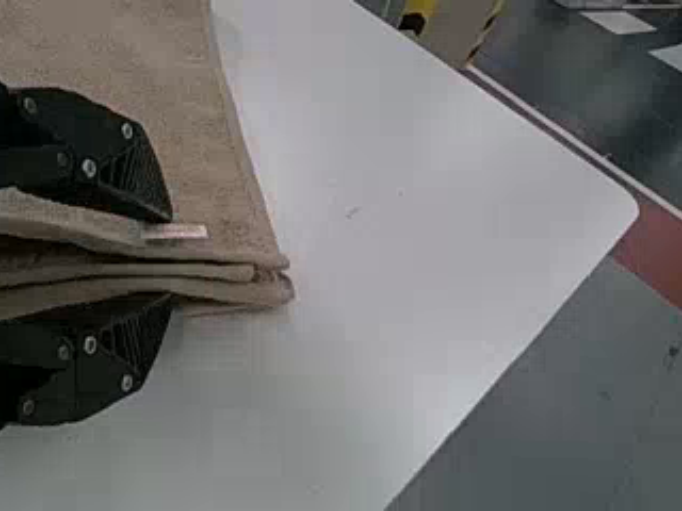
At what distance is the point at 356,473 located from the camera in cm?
20.0

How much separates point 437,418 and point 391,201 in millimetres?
164

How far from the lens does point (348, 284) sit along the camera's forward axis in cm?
27.3

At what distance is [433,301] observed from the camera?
0.286m

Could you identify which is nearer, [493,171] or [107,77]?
[107,77]

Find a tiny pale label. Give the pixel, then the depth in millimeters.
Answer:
(175, 231), 221 millimeters

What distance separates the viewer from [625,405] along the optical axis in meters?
1.448

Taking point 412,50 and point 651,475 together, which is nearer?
point 412,50

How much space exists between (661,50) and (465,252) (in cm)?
719.3

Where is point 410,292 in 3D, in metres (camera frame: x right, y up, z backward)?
(0.042, -0.023, -0.285)

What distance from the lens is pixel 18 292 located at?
0.198 metres

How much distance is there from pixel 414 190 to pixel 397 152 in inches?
1.91

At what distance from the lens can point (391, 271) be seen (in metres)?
0.293

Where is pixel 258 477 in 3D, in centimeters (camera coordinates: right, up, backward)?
(-3.3, -9.0, -18.6)

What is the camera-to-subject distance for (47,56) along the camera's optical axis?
31.2cm

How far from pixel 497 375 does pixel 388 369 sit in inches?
2.62

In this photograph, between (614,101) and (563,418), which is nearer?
(563,418)

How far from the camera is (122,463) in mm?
174
